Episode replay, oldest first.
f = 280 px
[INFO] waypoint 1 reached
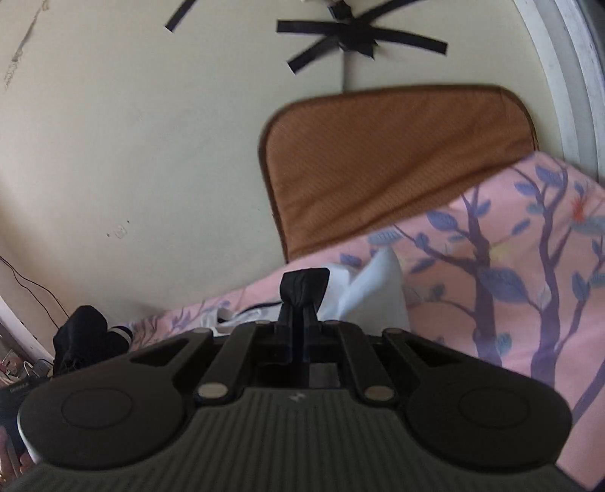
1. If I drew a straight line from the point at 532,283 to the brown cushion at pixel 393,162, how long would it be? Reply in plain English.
Straight-line distance, the point at 532,283 to the brown cushion at pixel 393,162: 0.215 m.
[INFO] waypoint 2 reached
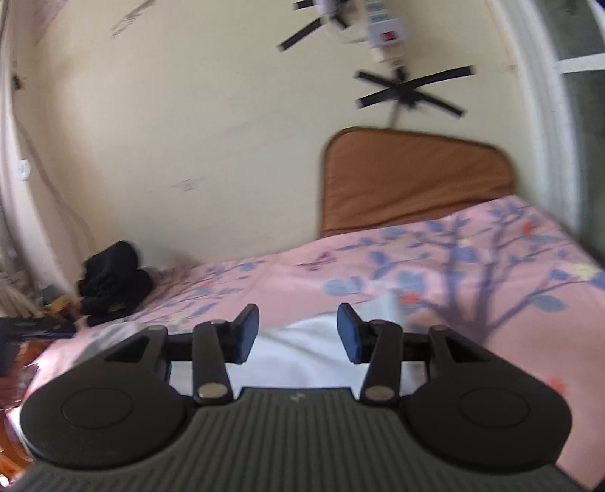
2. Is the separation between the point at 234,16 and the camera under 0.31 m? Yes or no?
No
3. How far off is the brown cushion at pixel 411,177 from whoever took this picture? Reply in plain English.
In this image, the depth of the brown cushion at pixel 411,177 is roughly 0.479 m.
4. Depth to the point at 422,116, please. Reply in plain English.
The point at 422,116 lies at roughly 0.443 m from the camera.
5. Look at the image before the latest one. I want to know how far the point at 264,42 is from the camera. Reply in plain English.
The depth of the point at 264,42 is 0.280 m.
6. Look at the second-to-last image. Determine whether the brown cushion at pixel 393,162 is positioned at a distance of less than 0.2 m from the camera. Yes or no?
No
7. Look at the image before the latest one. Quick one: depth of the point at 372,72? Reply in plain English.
The distance from the camera to the point at 372,72 comes out to 0.278 m.
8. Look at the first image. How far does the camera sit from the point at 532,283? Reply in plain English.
From the look of it, the point at 532,283 is 0.143 m from the camera.
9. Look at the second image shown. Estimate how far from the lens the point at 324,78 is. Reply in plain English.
The camera depth at the point at 324,78 is 0.465 m.
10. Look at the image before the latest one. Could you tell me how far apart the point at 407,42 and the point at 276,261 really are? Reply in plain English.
The direct distance between the point at 407,42 and the point at 276,261 works out to 0.365 m.
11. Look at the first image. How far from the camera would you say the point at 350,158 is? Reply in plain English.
The point at 350,158 lies at roughly 0.322 m from the camera.
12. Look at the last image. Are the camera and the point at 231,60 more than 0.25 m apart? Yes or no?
Yes
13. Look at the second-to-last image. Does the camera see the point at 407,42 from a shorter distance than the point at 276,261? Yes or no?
Yes
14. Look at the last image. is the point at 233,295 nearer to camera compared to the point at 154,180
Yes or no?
Yes
